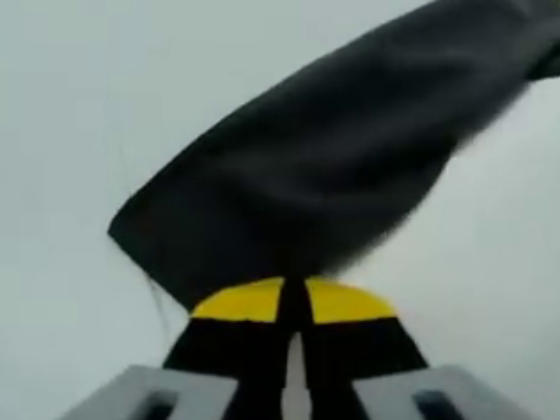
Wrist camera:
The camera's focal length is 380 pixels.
* **depth of point [532, 15]:** 194 millimeters.
* **camera range to point [87, 390]:** 128 millimeters.
* **distance to point [59, 163] minus distance to point [319, 295]:** 64 millimeters.
* **shallower of point [153, 266] and point [466, 417]:** Point [466, 417].
* **point [110, 231] camera range:** 150 millimeters.
* **point [87, 390] → point [59, 163] length:** 115 millimeters.
